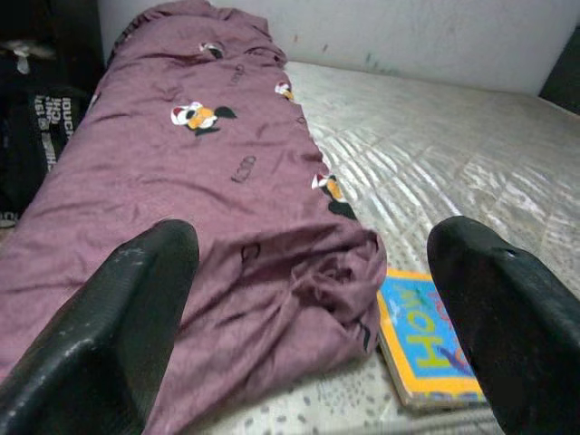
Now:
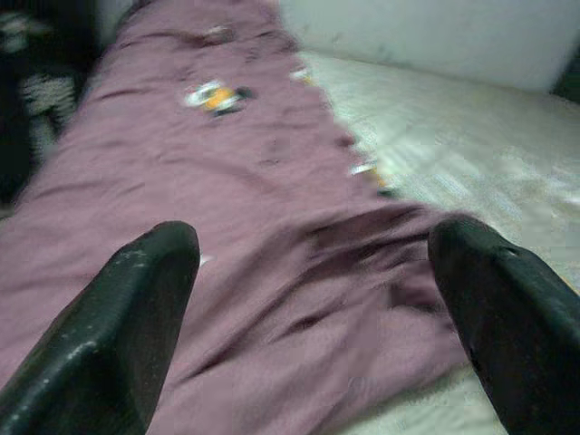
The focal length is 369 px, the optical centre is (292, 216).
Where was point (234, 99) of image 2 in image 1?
[214, 118]
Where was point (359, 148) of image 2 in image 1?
[323, 162]
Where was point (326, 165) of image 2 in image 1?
[286, 181]
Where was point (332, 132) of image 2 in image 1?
[300, 148]
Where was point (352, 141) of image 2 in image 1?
[317, 157]
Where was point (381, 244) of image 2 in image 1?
[306, 256]
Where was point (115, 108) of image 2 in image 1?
[106, 131]
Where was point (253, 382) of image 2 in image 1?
[180, 362]
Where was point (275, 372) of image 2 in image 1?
[198, 355]
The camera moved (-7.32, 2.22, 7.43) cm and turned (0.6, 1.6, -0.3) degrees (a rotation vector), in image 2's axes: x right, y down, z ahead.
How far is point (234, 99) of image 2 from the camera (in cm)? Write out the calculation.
Same point in image 1: (214, 118)
Lens distortion: small
Corrected for the turn = (214, 118) rotated by (-0.6, -1.6, 0.3) degrees = (204, 121)
Parallax in x = 204 − 234 = -30 px
Pixels from centre = 204 − 292 = -88 px
Depth = (focal length × move right − pixels from centre × move ahead) / parallax = (369 × (-7.32) − (-88) × 7.43) / (-30) = (-2701.08 − (-653.84)) / (-30) = -2047.24 / (-30) = 68.2 cm
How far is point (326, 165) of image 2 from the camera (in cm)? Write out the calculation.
Same point in image 1: (286, 181)
Lens distortion: small
Corrected for the turn = (286, 181) rotated by (-0.6, -1.6, 0.3) degrees = (276, 185)
Parallax in x = 276 − 326 = -50 px
Pixels from centre = 276 − 292 = -16 px
Depth = (focal length × move right − pixels from centre × move ahead) / parallax = (369 × (-7.32) − (-16) × 7.43) / (-50) = (-2701.08 − (-118.88)) / (-50) = -2582.2 / (-50) = 51.6 cm
